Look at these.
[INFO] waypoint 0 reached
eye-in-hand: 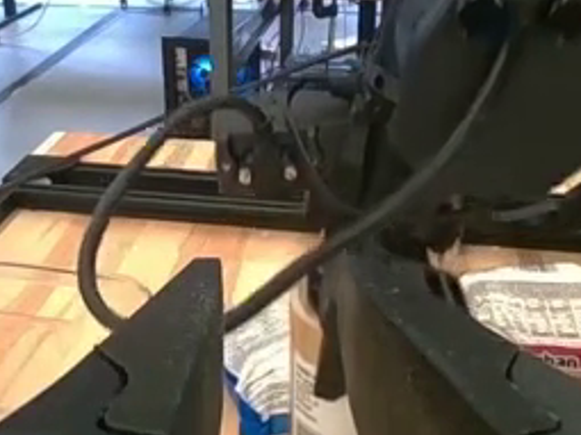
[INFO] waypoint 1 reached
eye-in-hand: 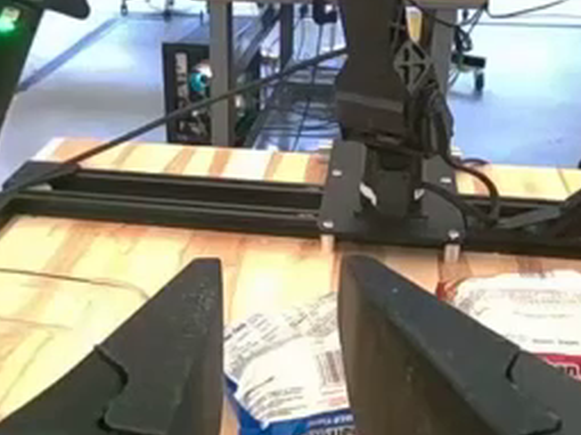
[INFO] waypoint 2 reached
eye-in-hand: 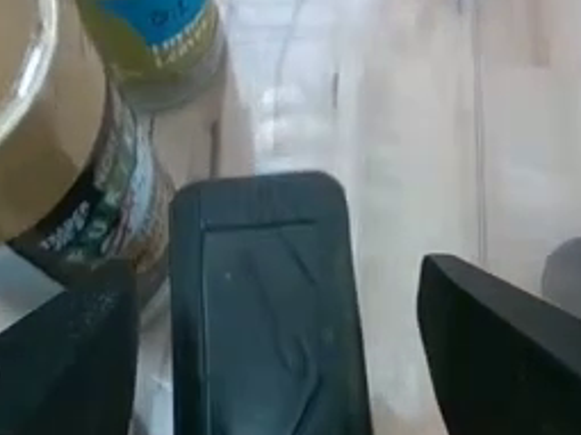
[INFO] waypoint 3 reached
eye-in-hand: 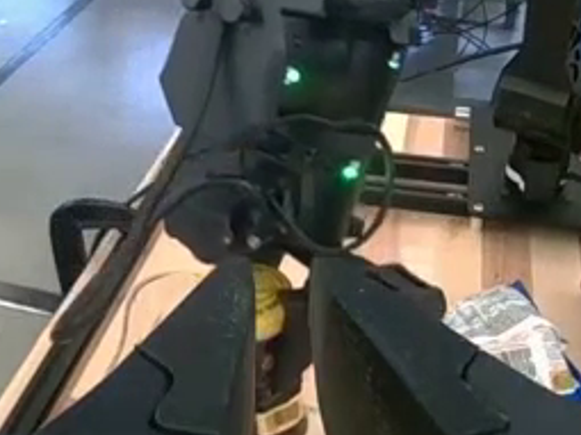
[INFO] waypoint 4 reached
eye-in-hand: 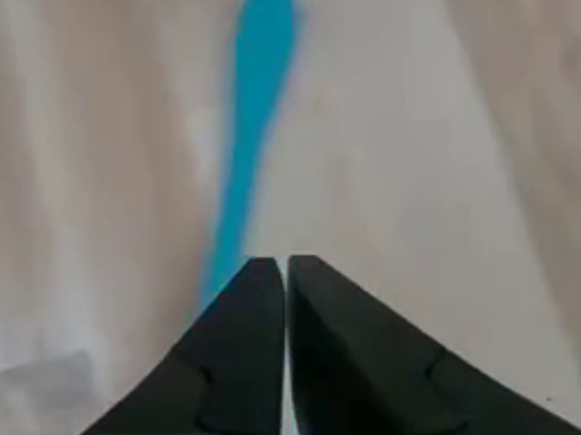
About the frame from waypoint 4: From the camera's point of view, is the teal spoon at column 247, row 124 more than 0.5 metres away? nope
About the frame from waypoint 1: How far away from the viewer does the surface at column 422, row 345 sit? about 0.079 metres
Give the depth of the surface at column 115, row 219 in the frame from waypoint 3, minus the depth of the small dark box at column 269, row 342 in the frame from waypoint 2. 0.590 metres
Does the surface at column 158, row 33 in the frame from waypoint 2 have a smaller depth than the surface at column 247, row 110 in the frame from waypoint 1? yep
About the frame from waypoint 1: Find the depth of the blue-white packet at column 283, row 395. about 0.444 metres
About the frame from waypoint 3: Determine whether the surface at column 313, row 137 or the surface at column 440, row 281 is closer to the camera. the surface at column 313, row 137
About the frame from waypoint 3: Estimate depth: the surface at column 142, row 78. about 2.803 metres
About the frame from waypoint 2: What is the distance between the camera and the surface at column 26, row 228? about 0.122 metres
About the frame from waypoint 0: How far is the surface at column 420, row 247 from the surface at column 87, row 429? about 0.263 metres
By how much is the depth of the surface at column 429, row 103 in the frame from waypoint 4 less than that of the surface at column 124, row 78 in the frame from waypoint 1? 3.468 metres
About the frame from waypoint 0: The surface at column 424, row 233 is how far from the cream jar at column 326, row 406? about 0.108 metres
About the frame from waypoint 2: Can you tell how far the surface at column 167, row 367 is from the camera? about 0.205 metres
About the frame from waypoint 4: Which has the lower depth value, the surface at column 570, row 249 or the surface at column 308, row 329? the surface at column 308, row 329
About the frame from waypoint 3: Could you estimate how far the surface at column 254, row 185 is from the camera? about 0.333 metres
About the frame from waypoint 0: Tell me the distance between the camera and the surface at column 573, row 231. about 0.655 metres
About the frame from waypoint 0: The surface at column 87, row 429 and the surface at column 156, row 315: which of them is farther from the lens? the surface at column 156, row 315
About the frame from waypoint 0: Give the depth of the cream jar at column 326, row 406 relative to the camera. about 0.373 metres
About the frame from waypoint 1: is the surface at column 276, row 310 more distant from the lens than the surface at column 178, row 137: nope
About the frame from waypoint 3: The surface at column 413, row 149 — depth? about 0.847 metres
